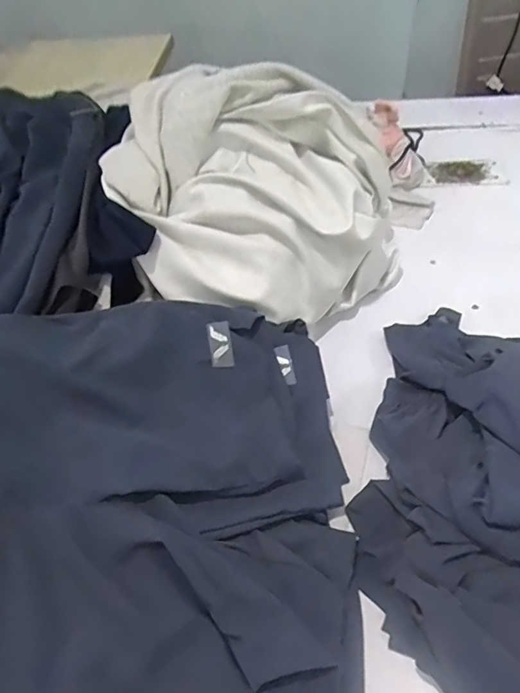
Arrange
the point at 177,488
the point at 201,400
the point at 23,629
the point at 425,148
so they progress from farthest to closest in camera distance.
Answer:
the point at 425,148
the point at 201,400
the point at 177,488
the point at 23,629

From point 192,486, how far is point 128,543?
0.258ft

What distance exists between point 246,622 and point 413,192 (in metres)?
0.76

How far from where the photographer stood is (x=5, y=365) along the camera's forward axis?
1.745ft

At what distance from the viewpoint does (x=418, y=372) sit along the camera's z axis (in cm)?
62.2

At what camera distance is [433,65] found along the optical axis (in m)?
1.59

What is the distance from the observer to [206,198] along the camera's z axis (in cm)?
61.9

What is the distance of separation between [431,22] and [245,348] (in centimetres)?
148.8

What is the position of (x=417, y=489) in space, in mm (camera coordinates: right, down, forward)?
(163, 148, 500)

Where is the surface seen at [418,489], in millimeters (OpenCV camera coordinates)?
(164, 149, 499)

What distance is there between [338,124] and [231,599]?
55.4 cm

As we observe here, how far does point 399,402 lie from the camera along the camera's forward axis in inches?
23.89

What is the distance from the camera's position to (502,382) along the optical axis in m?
0.50

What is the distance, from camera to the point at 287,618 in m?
0.44

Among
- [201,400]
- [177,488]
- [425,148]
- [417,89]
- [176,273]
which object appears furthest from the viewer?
[417,89]

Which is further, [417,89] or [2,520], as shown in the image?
[417,89]

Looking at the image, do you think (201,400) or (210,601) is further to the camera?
(201,400)

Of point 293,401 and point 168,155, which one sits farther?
point 168,155

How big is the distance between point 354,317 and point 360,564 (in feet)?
1.17

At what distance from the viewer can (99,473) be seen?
46.2 cm

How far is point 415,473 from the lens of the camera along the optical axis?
51.3 centimetres

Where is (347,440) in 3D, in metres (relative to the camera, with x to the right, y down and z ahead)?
(0.111, 0.119, 0.611)

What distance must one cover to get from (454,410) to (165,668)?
39.6cm
